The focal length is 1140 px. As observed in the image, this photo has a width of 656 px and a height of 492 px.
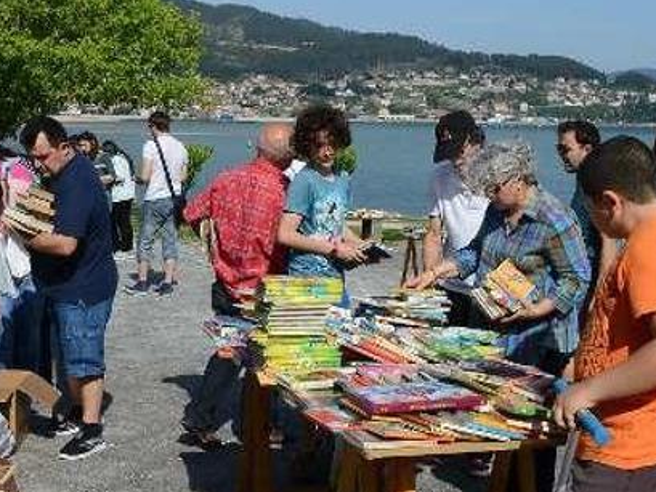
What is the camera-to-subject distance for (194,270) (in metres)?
13.2

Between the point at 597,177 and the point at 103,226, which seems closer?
the point at 597,177

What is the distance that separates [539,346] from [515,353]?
11cm

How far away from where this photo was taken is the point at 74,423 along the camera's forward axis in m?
6.51

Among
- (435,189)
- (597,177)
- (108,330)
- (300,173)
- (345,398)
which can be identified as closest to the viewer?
(597,177)

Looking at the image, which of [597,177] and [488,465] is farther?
[488,465]

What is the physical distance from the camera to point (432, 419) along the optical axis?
3720 mm

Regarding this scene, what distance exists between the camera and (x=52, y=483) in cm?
565

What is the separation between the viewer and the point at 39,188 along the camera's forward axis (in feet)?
19.7

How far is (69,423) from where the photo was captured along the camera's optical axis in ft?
21.3

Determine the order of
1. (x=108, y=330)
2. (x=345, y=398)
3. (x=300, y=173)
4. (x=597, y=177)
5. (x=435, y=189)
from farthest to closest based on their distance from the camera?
(x=108, y=330), (x=435, y=189), (x=300, y=173), (x=345, y=398), (x=597, y=177)

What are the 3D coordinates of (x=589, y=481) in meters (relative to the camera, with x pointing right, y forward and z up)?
(0.73, 3.19, -0.66)

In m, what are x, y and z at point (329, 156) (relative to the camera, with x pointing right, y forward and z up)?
(0.01, 5.32, 0.42)

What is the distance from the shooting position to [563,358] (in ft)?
16.5

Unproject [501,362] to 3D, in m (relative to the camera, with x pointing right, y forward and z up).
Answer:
(0.67, 4.44, -0.45)

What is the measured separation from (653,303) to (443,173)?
11.4ft

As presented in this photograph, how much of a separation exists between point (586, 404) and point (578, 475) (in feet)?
0.80

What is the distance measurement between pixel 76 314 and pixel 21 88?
16.2 meters

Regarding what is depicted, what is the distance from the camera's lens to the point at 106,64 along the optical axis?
75.0ft

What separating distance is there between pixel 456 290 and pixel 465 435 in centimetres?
175

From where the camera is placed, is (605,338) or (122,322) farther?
(122,322)

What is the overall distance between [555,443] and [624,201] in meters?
0.95

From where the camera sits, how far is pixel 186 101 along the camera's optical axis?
26.8 m
